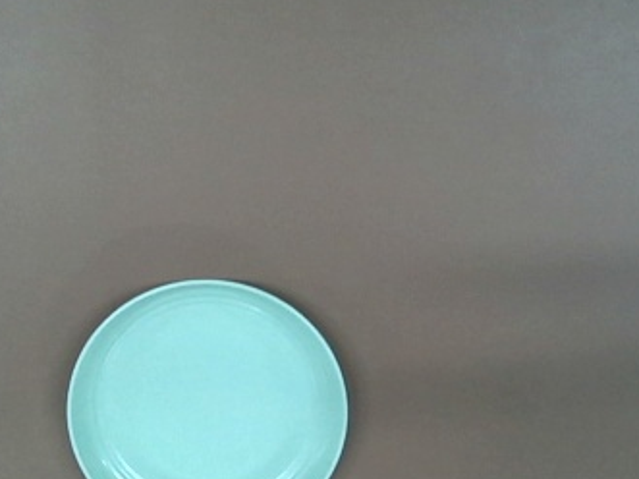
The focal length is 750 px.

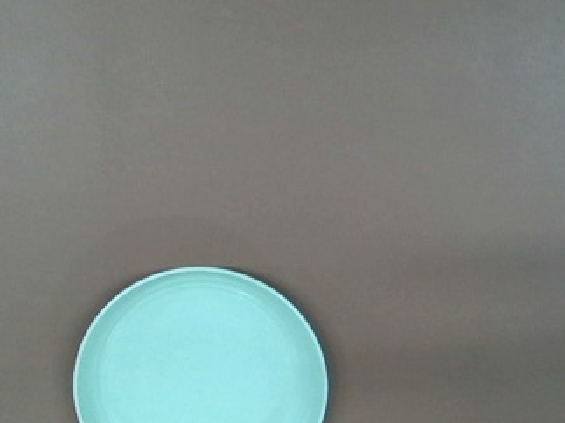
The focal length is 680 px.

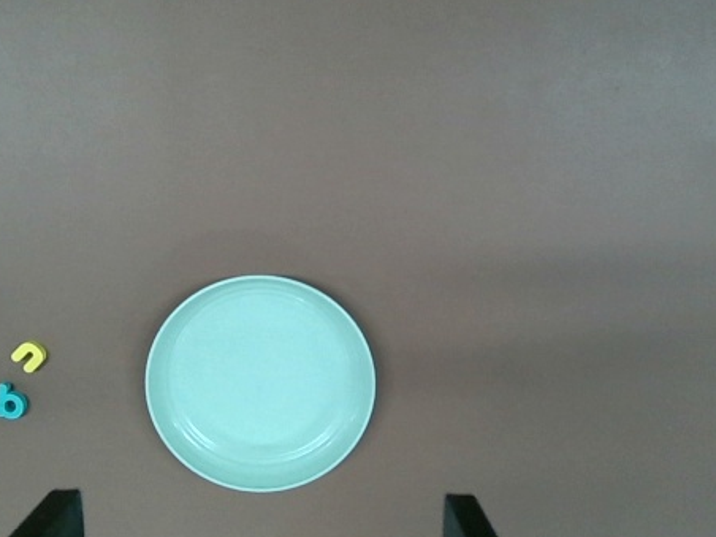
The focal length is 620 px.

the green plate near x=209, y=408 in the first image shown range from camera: 53.9 centimeters
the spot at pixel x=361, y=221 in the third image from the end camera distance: 53.3 centimeters
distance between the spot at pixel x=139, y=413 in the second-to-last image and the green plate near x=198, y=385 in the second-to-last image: 5.4 centimeters
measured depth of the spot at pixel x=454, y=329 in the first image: 54.9 centimeters
